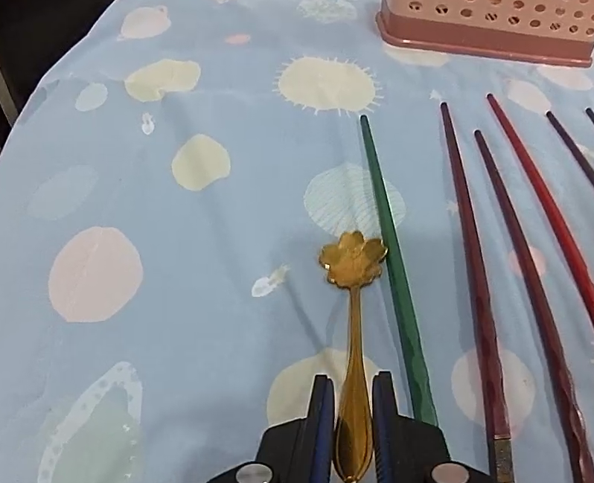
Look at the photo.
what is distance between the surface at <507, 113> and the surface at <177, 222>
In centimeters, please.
21.1
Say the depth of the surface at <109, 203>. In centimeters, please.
21.8
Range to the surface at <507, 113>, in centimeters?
26.5
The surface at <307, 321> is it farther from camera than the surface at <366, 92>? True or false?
False.
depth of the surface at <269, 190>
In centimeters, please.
22.4
